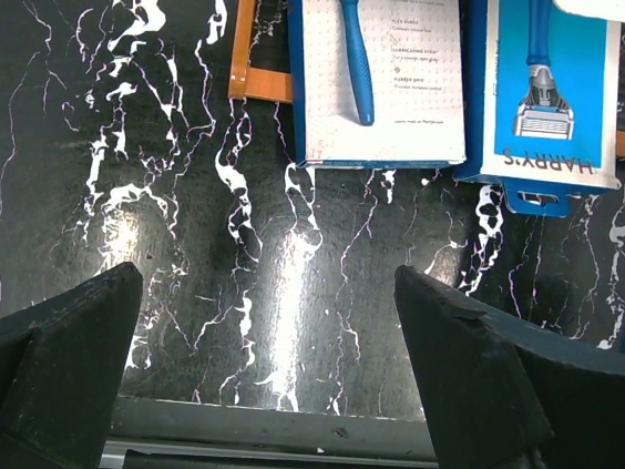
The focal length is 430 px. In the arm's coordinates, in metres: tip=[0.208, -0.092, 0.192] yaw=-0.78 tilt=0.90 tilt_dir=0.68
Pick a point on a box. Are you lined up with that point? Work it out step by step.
Box: pixel (409, 11)
Where the gripper would land, going straight down: (237, 252)
Error right in the image ~ 0.108 m
Error up in the image ~ 0.166 m
Image right, in the arm's axes = (cos(yaw), sin(yaw)) = (cos(-0.78), sin(-0.78)) = (0.711, -0.703)
Image up, in the arm's axes = (-sin(yaw), cos(yaw)) = (0.703, 0.711)
Move = error right * image right + error up * image up = 0.108 * (0.711, -0.703) + 0.166 * (0.703, 0.711) = (0.193, 0.042) m
Goal = tip + move = (0.208, -0.092) + (0.193, 0.042) = (0.401, -0.050) m
Length of the move = sqrt(0.193**2 + 0.042**2) = 0.198 m
Lined up (within 0.02 m)? 0.198 >= 0.02, so no
